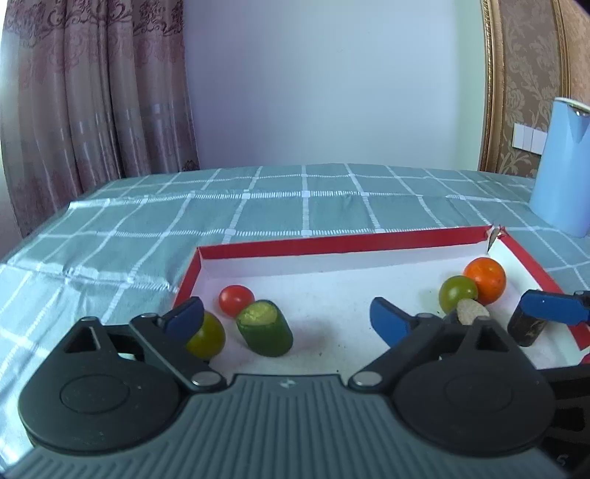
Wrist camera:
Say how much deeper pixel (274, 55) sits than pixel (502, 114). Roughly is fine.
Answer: ~269 mm
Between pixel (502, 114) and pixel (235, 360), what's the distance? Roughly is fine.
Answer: ~1064 mm
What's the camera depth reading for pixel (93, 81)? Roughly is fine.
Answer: ~615 mm
